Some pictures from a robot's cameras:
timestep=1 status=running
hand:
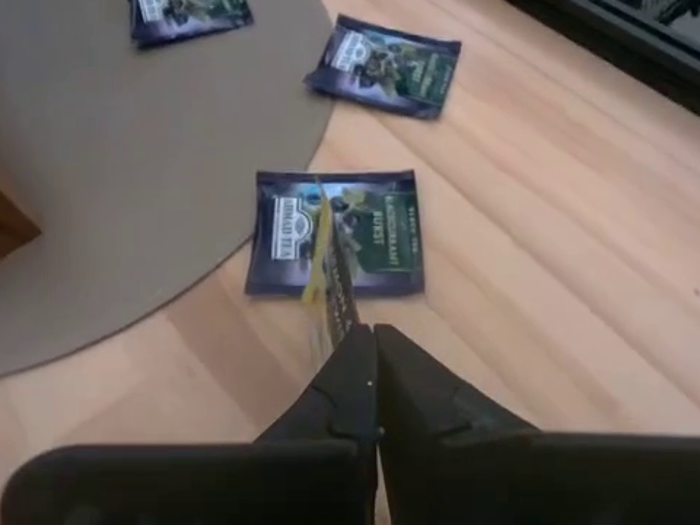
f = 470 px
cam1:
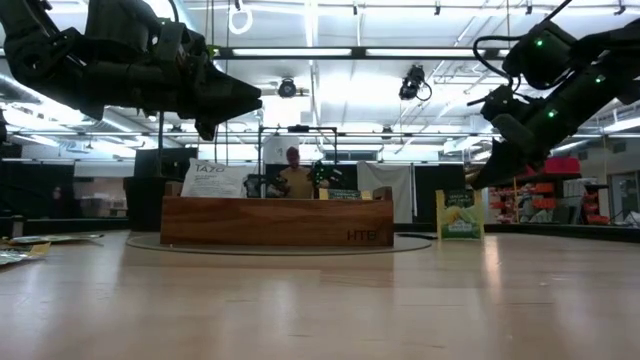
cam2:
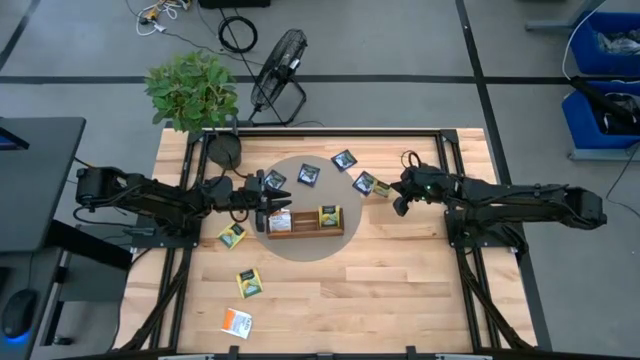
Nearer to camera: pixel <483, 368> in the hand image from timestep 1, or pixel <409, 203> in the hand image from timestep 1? Pixel <483, 368> in the hand image from timestep 1.
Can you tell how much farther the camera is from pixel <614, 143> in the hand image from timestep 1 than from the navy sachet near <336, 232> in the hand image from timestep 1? ~1.4 inches.
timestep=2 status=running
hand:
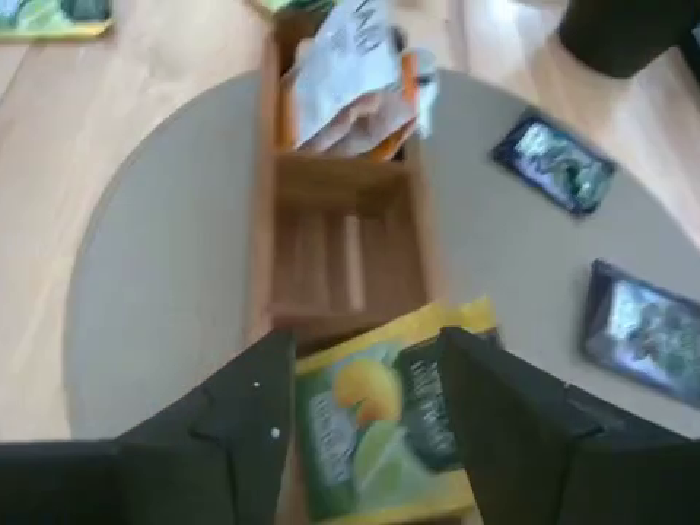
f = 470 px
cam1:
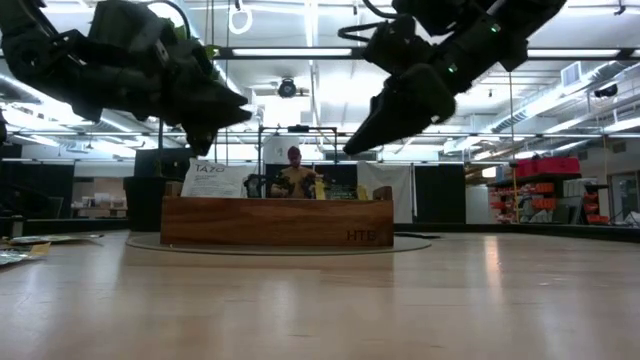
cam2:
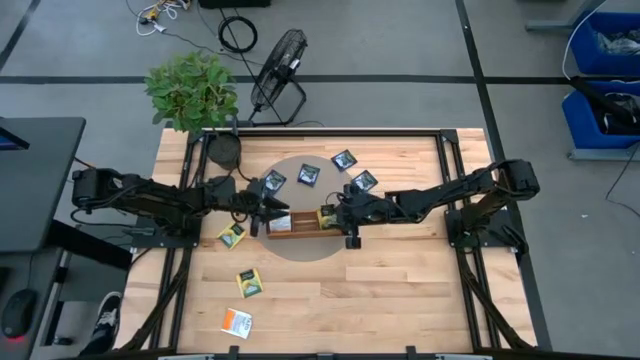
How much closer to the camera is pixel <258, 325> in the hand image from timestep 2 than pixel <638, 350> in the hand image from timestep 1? 1.0 inches.
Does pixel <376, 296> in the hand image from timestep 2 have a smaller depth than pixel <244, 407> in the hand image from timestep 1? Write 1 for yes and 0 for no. 0
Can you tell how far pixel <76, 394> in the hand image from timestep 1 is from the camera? ~7.1 inches.
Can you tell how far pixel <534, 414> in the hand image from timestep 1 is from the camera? ~7.0 inches.
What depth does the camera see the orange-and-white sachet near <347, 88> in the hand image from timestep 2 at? ~7.9 inches.
